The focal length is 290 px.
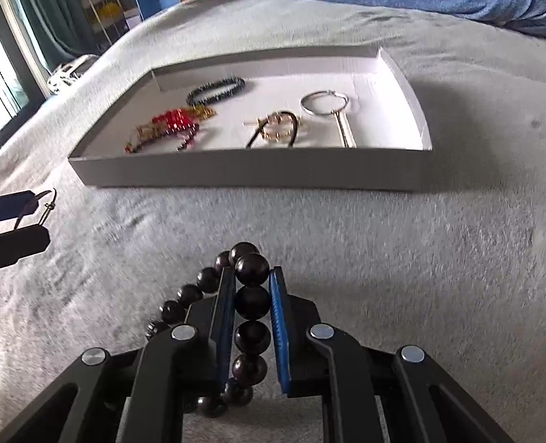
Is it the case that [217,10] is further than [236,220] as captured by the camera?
Yes

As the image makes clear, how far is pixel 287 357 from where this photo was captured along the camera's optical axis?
0.072 meters

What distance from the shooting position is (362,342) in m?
0.132

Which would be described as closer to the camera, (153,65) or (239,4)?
(153,65)

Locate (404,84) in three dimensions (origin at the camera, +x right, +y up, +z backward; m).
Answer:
(0.118, 0.118, -0.217)

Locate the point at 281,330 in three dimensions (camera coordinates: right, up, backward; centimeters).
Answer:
(0.3, -3.2, -8.1)

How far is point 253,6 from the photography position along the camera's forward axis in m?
0.654

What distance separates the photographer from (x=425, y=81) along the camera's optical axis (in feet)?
0.947

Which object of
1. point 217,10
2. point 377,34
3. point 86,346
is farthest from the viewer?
point 217,10

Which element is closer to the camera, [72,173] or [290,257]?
[290,257]

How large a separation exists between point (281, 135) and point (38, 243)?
195mm

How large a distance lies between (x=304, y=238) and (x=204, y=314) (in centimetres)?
9.7

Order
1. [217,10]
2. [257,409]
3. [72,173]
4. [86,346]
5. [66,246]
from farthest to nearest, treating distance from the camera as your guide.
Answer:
[217,10] → [72,173] → [66,246] → [86,346] → [257,409]

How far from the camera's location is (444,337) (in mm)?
124

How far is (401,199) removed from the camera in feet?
0.606

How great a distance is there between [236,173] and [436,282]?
0.474ft

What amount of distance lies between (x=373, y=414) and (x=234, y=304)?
66mm

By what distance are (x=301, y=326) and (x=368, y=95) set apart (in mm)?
255

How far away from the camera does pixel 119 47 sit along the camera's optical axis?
0.534 meters

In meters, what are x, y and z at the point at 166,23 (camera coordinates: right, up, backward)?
(-0.266, 0.511, -0.590)

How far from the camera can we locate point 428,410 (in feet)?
0.160

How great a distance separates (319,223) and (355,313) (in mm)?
62

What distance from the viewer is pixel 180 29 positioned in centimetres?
57.2
